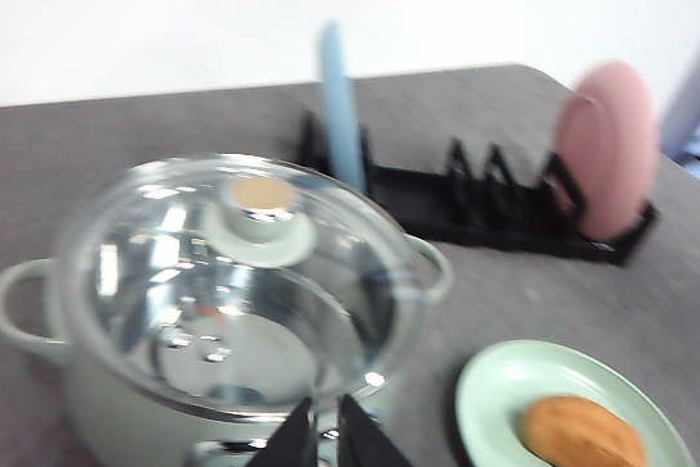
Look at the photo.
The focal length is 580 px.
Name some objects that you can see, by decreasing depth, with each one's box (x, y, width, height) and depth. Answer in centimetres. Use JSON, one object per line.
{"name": "black dish rack", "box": [296, 112, 362, 154], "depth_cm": 69.5}
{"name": "pink plate", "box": [554, 62, 104, 179], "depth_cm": 62.0}
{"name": "glass pot lid", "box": [56, 155, 370, 265], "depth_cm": 35.5}

